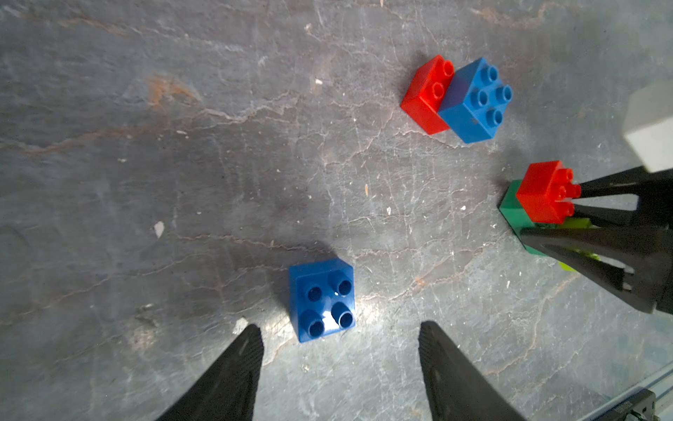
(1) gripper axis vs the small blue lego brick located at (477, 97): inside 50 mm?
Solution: No.
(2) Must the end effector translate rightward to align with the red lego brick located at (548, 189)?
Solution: Yes.
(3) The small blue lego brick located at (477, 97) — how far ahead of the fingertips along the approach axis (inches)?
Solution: Still 3.1 in.
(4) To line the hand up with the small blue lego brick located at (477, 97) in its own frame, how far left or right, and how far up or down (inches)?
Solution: Move 3.0 in to the right and 3.1 in up.
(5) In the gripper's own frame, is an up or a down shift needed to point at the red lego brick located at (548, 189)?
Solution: In the gripper's frame, the vertical direction toward the red lego brick located at (548, 189) is up.
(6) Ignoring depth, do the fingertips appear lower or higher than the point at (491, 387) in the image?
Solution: In the image, the fingertips appear higher than the point at (491, 387).
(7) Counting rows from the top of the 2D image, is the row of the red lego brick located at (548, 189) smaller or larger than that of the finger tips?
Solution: The row number is smaller for the red lego brick located at (548, 189).
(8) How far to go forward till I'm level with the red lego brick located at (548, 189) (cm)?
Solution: About 9.0 cm.
